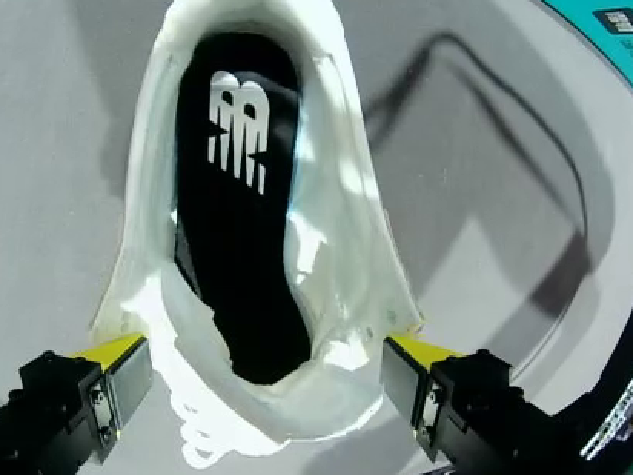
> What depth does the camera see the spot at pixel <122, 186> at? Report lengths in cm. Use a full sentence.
The spot at pixel <122, 186> appears at a camera distance of 17.3 centimetres.
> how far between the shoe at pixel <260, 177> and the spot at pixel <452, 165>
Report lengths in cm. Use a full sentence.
Taking depth into account, the shoe at pixel <260, 177> and the spot at pixel <452, 165> are 14.7 centimetres apart.
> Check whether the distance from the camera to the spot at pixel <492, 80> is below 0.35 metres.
yes
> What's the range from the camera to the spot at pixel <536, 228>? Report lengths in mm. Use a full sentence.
The camera is separated from the spot at pixel <536, 228> by 267 millimetres.
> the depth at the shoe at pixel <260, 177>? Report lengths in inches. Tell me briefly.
The depth of the shoe at pixel <260, 177> is 6.1 inches.
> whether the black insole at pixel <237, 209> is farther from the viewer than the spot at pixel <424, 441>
yes
